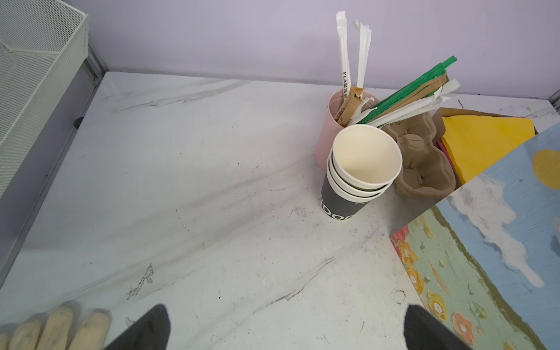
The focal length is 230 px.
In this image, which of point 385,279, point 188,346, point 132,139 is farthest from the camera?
point 132,139

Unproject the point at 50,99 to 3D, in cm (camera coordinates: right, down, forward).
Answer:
(-26.3, -8.0, 28.6)

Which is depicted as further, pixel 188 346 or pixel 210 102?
pixel 210 102

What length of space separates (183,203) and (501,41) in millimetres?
742

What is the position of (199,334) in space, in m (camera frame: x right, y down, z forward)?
(-0.105, 0.196, 0.307)

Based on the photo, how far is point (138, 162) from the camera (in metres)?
0.432

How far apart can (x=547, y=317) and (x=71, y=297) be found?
20.63 inches

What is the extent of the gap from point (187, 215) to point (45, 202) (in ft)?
0.726

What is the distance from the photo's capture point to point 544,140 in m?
0.171

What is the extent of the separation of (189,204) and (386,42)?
514 mm

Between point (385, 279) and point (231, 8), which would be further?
point (231, 8)

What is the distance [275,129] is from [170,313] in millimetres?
346

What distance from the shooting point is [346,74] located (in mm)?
377

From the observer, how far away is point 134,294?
1.072 ft

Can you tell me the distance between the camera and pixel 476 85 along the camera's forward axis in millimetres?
611

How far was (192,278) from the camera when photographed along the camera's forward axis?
1.120 ft

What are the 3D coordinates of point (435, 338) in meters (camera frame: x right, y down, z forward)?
(0.051, 0.049, 0.072)

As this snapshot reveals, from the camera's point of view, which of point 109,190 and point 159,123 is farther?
point 159,123

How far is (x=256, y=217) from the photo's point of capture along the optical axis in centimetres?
39.4

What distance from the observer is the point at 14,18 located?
31.9 centimetres

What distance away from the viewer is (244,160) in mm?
449

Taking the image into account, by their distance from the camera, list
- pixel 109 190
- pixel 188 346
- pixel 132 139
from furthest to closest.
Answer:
1. pixel 132 139
2. pixel 109 190
3. pixel 188 346

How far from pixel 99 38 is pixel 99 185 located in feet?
1.044
